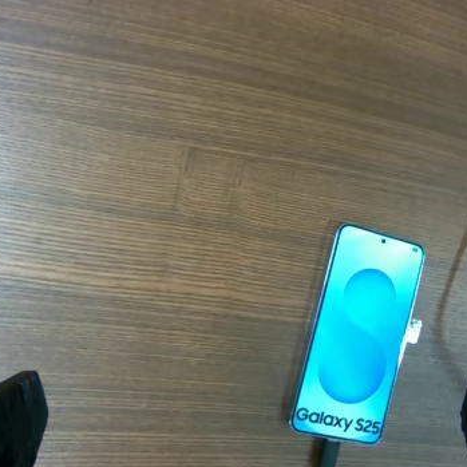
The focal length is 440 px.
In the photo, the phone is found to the right of the gripper.
